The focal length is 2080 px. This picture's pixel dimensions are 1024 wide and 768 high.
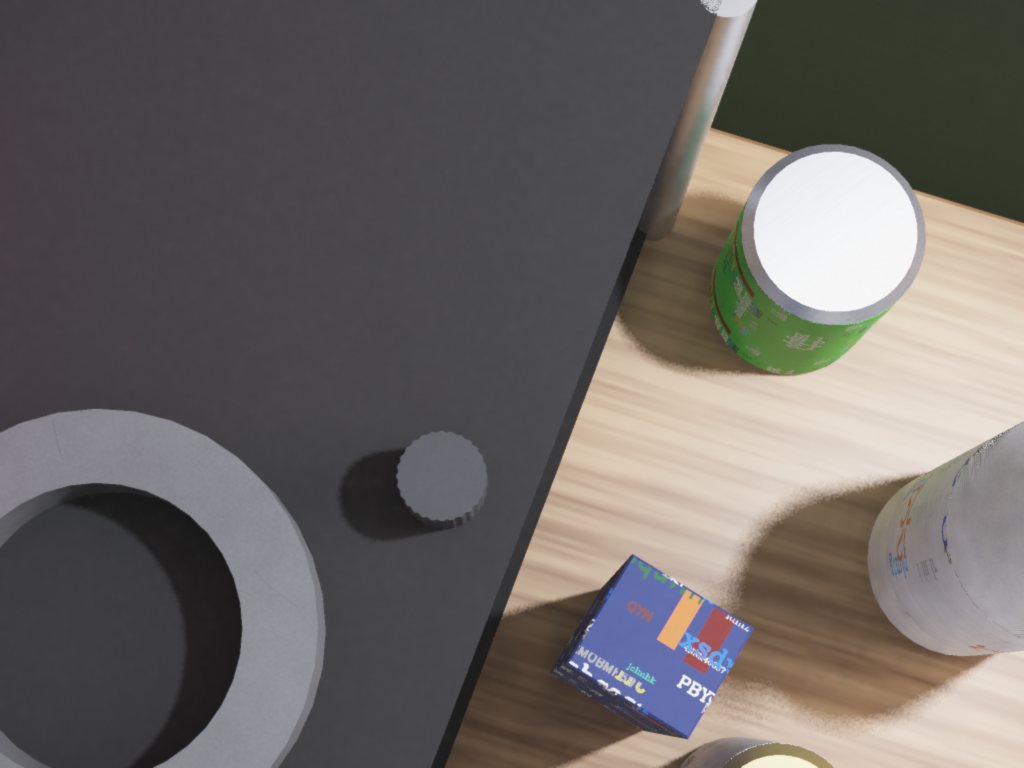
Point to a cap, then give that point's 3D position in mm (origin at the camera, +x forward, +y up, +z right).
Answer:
[442,479], at (535, -25, -18)

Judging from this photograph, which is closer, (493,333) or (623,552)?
(493,333)

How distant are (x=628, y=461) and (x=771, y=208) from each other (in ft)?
0.494

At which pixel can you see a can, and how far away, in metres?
[816, 258], 0.736 metres

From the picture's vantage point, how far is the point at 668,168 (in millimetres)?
747

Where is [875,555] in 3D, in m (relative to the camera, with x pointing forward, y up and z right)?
(0.824, -0.068, 0.144)

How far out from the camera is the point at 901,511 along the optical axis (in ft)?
2.582

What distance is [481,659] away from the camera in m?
0.825

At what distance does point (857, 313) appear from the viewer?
2.411ft

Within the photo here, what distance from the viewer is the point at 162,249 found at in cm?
56.9

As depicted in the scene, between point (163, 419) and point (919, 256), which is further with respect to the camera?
point (919, 256)

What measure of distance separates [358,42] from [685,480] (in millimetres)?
321

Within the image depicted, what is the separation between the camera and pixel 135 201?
571 mm

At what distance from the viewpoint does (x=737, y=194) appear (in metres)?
0.865

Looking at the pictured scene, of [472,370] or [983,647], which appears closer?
[472,370]

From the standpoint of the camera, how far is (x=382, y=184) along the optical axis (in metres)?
0.572

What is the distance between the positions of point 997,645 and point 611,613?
0.173 meters

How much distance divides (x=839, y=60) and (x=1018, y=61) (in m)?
0.154

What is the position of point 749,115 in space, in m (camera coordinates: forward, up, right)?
(1.760, 0.227, 0.201)
